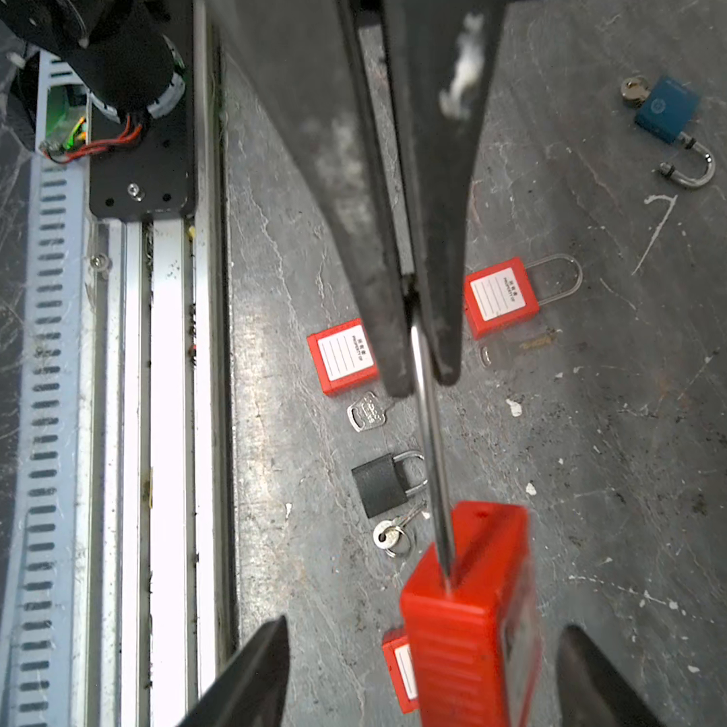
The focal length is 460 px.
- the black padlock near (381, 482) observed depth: 0.292 metres
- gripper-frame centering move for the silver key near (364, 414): left 0.036 metres; down 0.068 metres
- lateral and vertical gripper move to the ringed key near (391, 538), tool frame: left 0.017 metres; down 0.128 metres
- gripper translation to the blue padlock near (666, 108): right 0.186 metres; up 0.108 metres; forward 0.324 metres
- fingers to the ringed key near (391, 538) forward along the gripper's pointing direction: 0.161 metres
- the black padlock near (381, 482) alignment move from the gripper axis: left 0.023 metres; down 0.095 metres
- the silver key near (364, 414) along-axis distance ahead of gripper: 0.207 metres
